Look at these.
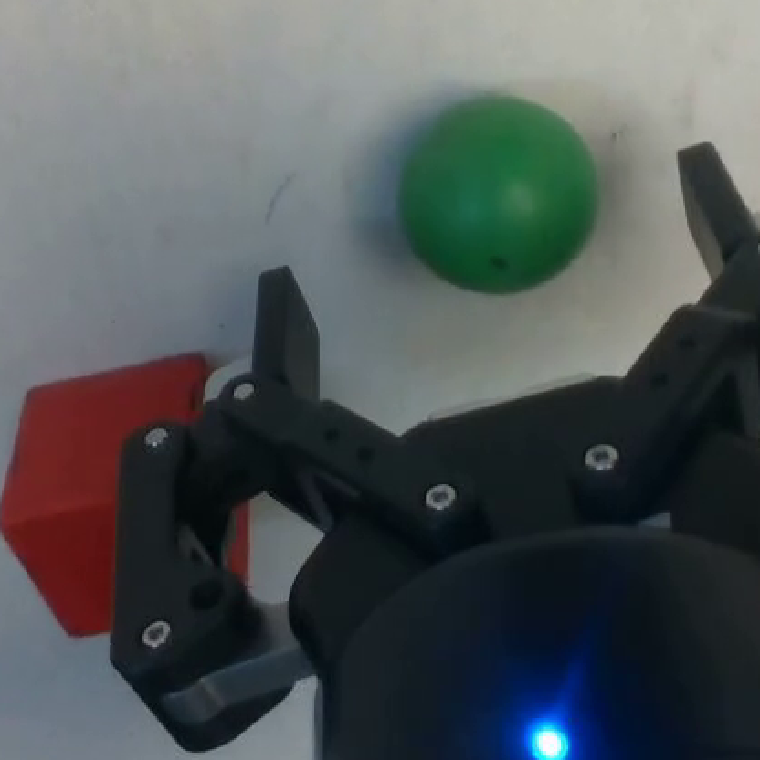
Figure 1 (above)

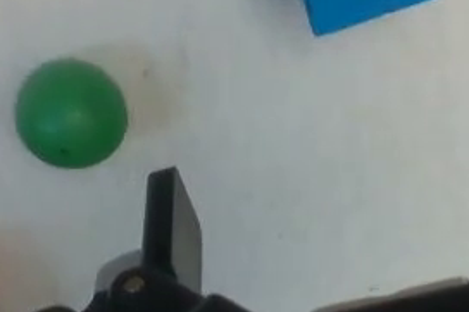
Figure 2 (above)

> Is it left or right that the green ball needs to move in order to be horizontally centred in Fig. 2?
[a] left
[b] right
b
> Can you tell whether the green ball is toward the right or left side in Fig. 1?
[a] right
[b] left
a
